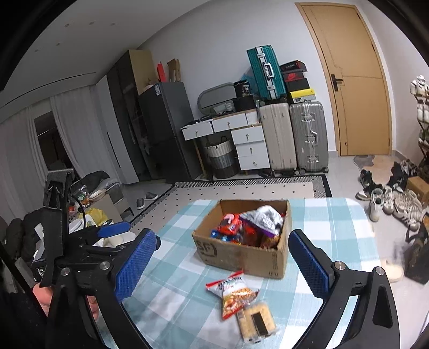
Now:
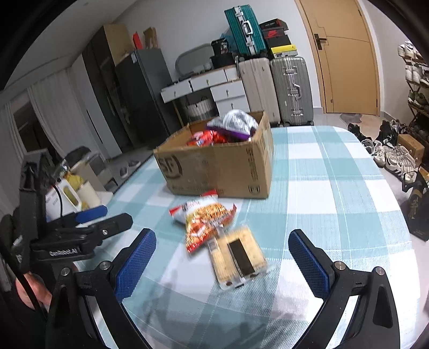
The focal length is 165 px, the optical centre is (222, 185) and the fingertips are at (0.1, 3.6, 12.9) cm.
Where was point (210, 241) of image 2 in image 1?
[238, 311]
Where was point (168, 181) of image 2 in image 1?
[202, 255]
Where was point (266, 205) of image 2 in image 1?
[280, 284]
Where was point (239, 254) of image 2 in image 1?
[259, 322]
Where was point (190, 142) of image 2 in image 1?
[223, 226]
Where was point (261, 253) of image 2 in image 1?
[273, 322]
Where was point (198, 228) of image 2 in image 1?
[231, 304]
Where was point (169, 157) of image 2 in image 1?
[207, 243]
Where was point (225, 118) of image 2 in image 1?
[256, 216]
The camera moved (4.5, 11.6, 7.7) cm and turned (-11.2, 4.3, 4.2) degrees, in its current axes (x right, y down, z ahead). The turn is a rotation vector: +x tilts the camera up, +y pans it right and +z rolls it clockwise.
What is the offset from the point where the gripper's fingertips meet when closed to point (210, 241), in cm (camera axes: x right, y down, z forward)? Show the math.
In image 1: (238, 311)
Lens distortion: too large to triangulate
Depth ~ 22.6 cm
Right of the camera ~ -1.7 cm
Down from the camera ~ 8.0 cm
From the fingertips = (right, down, depth) - fingertips = (-1.7, 8.0, 22.6) - (0.1, 3.6, 12.9) = (-1.8, 4.4, 9.7) cm
If I closed now, would that point be between the fingertips? no
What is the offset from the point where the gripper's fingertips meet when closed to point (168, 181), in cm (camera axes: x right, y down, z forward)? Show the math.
In image 1: (202, 255)
Lens distortion: too large to triangulate
Depth ~ 34.5 cm
Right of the camera ~ -11.6 cm
Down from the camera ~ -0.9 cm
From the fingertips = (right, down, depth) - fingertips = (-11.6, -0.9, 34.5) - (0.1, 3.6, 12.9) = (-11.7, -4.5, 21.6) cm
If I closed now, would that point be between the fingertips? no
